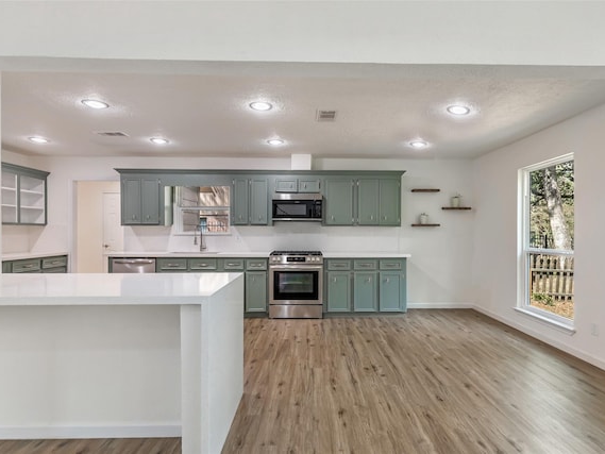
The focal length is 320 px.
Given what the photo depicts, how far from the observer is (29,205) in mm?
5071

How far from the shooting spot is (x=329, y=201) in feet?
16.6

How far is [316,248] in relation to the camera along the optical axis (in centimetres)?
534

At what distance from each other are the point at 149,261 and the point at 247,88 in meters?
3.27

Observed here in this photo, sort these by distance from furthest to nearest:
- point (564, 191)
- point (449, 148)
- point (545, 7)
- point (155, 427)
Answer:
point (449, 148)
point (564, 191)
point (155, 427)
point (545, 7)

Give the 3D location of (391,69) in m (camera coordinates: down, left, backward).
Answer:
(-0.85, -0.48, -1.71)

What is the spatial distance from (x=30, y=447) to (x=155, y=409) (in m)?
0.72

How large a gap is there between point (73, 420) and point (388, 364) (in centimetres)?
250

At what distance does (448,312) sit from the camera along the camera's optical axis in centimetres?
505

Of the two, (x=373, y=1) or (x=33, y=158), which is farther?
(x=33, y=158)

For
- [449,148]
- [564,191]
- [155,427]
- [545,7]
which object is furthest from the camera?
[449,148]

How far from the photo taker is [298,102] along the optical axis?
9.68 feet

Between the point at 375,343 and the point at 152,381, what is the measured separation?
2.42m

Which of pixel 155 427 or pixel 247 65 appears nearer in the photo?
pixel 247 65

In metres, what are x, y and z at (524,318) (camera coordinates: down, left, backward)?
(1.16, -2.83, -3.97)

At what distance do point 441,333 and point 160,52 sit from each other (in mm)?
4081

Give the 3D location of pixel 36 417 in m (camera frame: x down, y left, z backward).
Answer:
(1.18, 1.65, -2.03)

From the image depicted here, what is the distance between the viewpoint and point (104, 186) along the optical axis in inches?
257

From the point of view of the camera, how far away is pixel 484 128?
11.9ft

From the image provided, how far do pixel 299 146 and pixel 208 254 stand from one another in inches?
83.3

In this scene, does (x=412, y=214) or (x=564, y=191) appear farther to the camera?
(x=412, y=214)

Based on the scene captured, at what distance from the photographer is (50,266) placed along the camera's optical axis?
4835 mm

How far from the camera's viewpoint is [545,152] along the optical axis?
11.9 ft
